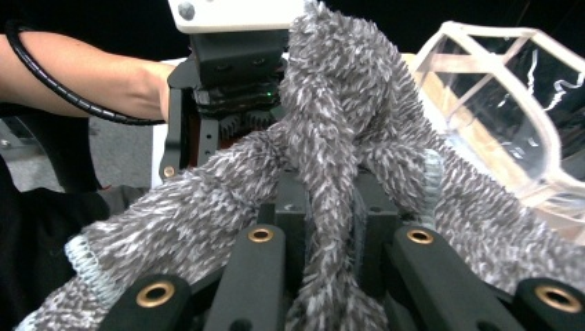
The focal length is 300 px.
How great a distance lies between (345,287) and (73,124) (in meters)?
0.581

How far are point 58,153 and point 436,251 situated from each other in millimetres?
649

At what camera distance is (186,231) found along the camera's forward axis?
8.5cm

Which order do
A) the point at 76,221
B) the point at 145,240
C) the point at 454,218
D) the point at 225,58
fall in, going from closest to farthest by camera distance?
the point at 145,240
the point at 454,218
the point at 225,58
the point at 76,221

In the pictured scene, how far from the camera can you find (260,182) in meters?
0.097

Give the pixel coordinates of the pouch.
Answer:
[512,97]

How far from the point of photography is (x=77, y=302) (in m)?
0.076

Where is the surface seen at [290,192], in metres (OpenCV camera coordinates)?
(-0.001, 0.008, 0.085)

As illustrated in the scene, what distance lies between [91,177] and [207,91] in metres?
0.563

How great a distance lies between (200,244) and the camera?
0.086 meters

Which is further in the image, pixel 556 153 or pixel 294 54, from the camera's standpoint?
pixel 556 153

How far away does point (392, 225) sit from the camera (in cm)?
7.6

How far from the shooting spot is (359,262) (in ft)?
0.268

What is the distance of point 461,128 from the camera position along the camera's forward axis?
1.689ft

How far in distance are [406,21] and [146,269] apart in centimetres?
147.5

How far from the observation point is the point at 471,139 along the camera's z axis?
507mm

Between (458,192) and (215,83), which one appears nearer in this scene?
(458,192)

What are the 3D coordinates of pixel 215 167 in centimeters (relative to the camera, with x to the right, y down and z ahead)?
(-2.4, 0.1, 9.5)
